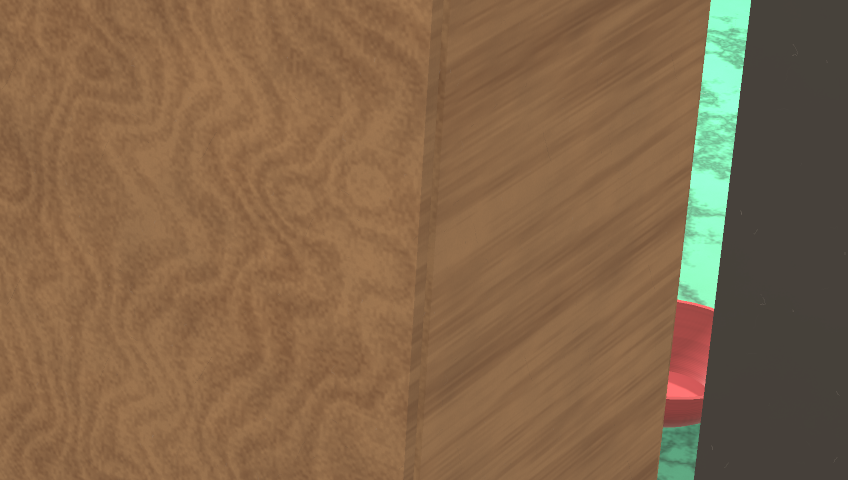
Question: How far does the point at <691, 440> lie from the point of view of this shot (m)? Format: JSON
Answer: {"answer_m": 1.6}

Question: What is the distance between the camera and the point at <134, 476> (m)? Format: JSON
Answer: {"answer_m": 1.4}

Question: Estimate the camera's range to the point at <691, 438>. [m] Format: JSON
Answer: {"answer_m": 1.6}

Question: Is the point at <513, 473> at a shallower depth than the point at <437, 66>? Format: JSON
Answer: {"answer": false}

